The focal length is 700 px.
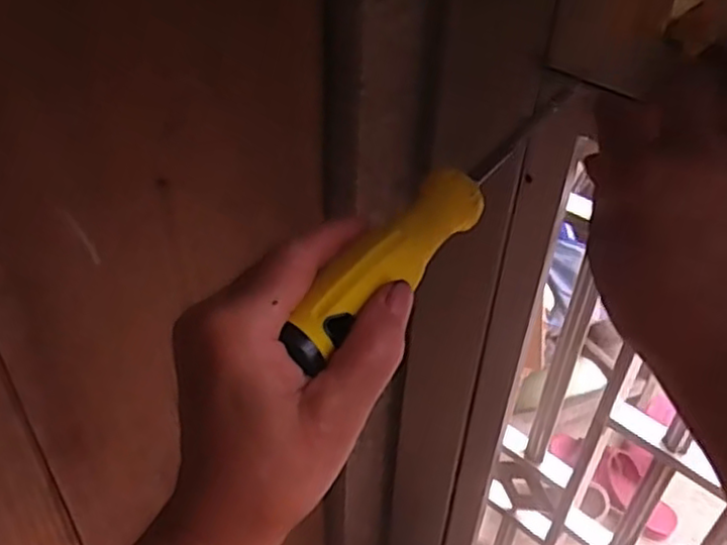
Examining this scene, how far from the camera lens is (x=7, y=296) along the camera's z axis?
0.33 meters

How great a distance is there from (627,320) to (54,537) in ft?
1.20

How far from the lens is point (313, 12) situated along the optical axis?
360 mm

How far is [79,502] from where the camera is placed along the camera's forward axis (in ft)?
1.42

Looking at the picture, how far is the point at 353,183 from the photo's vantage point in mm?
433

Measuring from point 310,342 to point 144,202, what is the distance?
154mm

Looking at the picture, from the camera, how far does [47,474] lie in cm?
41.4

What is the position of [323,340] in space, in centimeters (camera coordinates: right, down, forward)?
(-1.4, 2.4, 24.6)

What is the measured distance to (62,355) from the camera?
37.5 centimetres

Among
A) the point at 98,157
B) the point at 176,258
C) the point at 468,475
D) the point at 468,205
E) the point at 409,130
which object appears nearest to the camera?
the point at 468,205

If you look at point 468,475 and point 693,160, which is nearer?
point 693,160

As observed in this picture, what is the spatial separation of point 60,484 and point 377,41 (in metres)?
0.32

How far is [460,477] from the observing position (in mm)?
606

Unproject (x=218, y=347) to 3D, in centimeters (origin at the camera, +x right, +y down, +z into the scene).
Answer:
(-4.7, 2.5, 22.9)

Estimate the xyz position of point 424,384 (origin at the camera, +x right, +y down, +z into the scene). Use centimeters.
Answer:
(5.3, 9.6, 60.1)

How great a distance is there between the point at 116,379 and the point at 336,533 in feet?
1.23

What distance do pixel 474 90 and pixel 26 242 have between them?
0.916 feet

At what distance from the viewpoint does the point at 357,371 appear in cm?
23.8

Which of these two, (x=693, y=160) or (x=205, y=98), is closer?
(x=693, y=160)

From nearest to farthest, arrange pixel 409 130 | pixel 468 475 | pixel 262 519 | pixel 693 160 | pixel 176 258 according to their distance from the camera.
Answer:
pixel 262 519
pixel 693 160
pixel 176 258
pixel 409 130
pixel 468 475

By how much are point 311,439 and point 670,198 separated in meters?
0.16

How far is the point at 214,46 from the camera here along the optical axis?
0.33 metres

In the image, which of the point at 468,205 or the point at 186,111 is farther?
the point at 186,111
